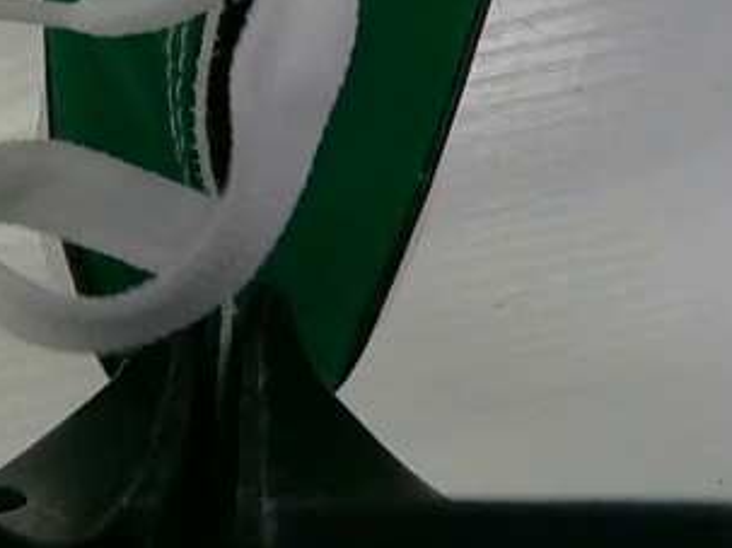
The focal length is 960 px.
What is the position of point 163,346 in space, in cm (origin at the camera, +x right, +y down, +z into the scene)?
(-2.5, 0.9, 11.7)

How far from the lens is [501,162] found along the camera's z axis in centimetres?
18.8

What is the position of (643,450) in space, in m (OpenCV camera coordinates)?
(0.062, 0.039, 0.227)

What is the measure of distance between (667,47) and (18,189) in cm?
12.8

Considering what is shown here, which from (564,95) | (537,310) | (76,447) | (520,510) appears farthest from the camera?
(537,310)

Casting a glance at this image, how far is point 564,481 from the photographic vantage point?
0.746 feet

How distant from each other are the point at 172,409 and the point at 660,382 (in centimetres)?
14.9

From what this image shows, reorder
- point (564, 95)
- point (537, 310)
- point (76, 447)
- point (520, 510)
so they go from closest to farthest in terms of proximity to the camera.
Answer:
point (520, 510) → point (76, 447) → point (564, 95) → point (537, 310)

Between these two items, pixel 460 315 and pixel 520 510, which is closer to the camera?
pixel 520 510

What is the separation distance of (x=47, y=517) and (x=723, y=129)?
16.2 centimetres

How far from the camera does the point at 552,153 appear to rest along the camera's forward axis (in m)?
0.189

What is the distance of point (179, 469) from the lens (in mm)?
83

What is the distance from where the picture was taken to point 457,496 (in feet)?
0.736

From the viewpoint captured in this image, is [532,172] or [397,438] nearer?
[532,172]

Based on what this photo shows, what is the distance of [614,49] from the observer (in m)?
0.181

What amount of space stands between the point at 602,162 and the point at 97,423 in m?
0.128

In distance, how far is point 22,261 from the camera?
0.178m

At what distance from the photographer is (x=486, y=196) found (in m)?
0.191

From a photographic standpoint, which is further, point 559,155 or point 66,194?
point 559,155

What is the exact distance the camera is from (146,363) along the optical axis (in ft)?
0.365

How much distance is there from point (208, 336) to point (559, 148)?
9.6 centimetres

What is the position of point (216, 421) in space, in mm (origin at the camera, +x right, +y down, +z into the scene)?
(-16, 15, 99)
